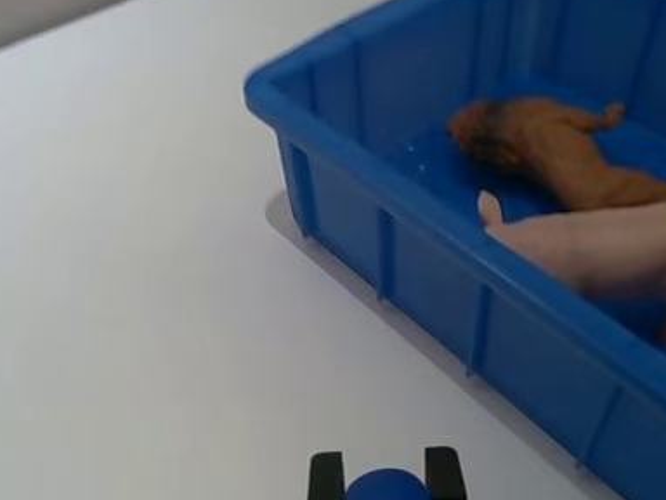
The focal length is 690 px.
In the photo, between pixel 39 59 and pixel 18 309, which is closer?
pixel 18 309

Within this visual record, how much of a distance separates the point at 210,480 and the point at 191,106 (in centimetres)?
21.0

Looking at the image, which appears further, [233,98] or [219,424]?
[233,98]

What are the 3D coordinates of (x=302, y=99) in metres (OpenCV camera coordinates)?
(-0.012, -0.057, 0.262)

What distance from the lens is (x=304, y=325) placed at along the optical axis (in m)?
0.262

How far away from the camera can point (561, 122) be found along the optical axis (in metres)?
0.275

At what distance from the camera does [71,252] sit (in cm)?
29.6

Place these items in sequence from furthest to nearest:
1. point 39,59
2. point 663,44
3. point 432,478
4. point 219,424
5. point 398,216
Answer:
point 39,59
point 663,44
point 219,424
point 398,216
point 432,478

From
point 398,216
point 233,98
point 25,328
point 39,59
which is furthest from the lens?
point 39,59

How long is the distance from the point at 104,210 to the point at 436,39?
167 millimetres

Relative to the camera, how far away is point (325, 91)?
26.8 centimetres

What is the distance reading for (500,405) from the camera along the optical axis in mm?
232

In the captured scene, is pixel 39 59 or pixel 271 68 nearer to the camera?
pixel 271 68

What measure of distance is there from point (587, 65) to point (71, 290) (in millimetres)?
257

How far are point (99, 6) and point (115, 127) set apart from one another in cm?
14.2

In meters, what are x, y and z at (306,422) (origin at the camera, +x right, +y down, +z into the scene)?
(-0.009, 0.059, 0.234)

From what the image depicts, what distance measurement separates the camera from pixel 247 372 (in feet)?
0.820

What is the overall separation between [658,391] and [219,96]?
11.05 inches

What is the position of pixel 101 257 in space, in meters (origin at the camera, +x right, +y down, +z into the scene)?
(-0.098, 0.003, 0.293)

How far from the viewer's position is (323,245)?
0.287 meters

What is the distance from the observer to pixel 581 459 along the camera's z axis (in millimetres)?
208

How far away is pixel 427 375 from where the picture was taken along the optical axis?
0.243 meters

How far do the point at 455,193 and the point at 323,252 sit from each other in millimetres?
64
